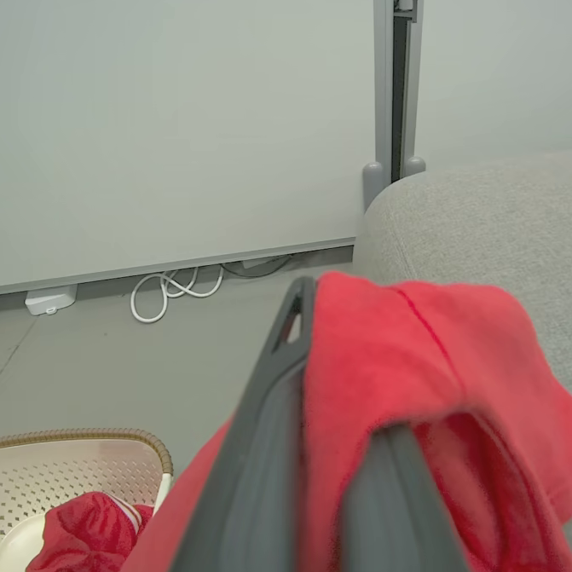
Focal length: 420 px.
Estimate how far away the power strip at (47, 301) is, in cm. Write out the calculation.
True size ≈ 10.2 cm
Edges: (26, 305), (75, 296)
Size in pixels = sqrt((75 - 26)^2 + (305 - 296)^2) = 50 px
Distance = focal length * true size / size in pixels = 420 * 10.2 / 50 = 85.7 cm
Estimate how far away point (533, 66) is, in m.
0.70
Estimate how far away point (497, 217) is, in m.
0.38
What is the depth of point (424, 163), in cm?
79.6
